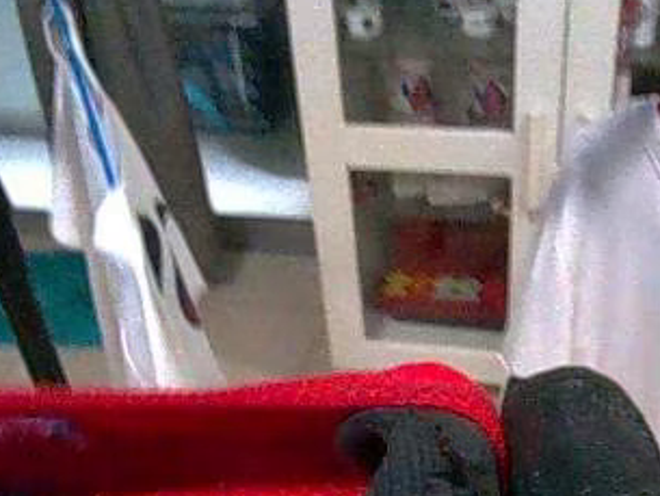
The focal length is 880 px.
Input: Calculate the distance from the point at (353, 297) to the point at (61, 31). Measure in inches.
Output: Looks like 35.4 inches.
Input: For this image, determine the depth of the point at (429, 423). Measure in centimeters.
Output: I'd estimate 8.3 centimeters.
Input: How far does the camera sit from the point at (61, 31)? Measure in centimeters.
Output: Its depth is about 53.1 centimeters.
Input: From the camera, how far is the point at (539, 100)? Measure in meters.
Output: It's 1.139 meters away.
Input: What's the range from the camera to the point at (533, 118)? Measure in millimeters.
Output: Around 1148 millimeters.
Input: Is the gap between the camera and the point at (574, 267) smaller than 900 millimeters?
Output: Yes
